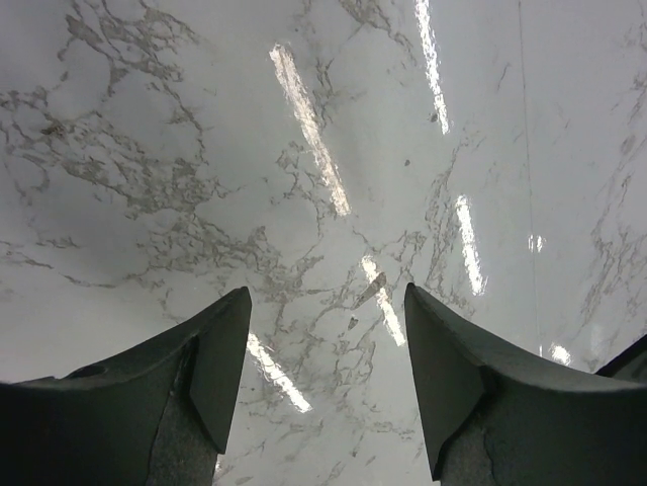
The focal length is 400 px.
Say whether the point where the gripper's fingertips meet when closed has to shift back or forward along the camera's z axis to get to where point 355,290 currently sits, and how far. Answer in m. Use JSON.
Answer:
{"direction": "forward", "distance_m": 0.060}

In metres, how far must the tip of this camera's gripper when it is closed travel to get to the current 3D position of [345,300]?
0.062

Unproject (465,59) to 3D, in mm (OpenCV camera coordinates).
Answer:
(59, -80, 170)

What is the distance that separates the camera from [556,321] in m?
0.325

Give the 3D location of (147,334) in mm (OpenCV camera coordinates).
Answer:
(-78, 39, 169)

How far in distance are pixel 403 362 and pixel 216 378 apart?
17.9 centimetres

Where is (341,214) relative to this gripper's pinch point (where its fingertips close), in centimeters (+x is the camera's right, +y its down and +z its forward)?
(0.7, -3.3, 3.3)

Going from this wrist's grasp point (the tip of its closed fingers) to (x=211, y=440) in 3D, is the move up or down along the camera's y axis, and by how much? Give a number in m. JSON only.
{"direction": "down", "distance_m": 0.032}

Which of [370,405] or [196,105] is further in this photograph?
[370,405]

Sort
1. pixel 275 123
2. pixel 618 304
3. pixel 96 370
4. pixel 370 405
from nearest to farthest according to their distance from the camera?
pixel 96 370 < pixel 275 123 < pixel 370 405 < pixel 618 304

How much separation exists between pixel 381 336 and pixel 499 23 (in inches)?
6.70

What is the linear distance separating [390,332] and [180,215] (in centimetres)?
14.4

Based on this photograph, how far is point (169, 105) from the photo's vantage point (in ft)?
0.431

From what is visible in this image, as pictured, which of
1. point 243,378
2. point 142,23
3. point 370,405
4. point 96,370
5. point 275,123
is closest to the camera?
point 96,370

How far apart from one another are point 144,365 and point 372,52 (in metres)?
0.134

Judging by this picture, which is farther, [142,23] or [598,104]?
[598,104]

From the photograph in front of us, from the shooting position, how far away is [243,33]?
13.0 cm

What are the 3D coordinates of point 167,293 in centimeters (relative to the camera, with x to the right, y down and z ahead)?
(-6.7, 2.0, 16.4)

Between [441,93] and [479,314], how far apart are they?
0.521ft

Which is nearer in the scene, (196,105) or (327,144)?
(196,105)

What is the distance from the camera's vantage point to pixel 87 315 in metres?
0.154

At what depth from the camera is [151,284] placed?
0.522 ft

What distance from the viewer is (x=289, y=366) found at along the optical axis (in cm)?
21.6

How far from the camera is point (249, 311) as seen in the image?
0.487ft

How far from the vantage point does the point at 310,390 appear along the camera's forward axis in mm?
233

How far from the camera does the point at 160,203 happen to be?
0.145m

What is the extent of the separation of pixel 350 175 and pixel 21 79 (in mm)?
117
